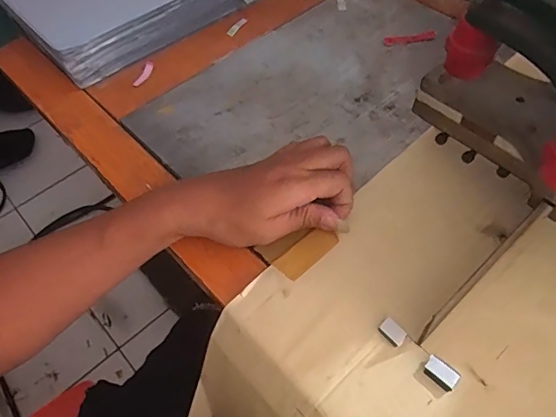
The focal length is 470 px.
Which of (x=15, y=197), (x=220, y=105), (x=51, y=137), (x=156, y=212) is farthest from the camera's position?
(x=51, y=137)

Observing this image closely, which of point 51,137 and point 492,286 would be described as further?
point 51,137

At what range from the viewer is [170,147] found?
48.3 centimetres

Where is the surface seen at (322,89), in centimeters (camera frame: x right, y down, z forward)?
(5.0, -13.3, 53.0)

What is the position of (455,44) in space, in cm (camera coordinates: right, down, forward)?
(13.9, -12.8, 37.1)

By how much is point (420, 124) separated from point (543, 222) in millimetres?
152

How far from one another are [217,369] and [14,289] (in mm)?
178

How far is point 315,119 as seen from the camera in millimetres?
500

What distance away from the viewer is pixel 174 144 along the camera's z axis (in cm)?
48.6

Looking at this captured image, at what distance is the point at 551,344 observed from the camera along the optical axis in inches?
13.71

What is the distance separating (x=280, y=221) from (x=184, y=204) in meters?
0.078

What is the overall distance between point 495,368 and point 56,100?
50.4cm

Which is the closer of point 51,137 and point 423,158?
point 423,158

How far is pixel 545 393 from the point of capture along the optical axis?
32.8cm

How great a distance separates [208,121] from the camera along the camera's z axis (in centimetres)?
50.1

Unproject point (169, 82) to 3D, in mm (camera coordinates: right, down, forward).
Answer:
(-127, -147, 554)

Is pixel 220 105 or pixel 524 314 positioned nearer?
pixel 524 314

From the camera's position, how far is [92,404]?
0.512 metres

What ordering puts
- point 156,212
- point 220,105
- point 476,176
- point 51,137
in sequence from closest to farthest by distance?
point 156,212 < point 476,176 < point 220,105 < point 51,137

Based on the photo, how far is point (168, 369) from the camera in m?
0.537

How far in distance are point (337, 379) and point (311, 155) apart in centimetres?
17.8

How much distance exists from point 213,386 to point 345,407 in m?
0.146

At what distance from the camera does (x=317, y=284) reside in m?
0.384
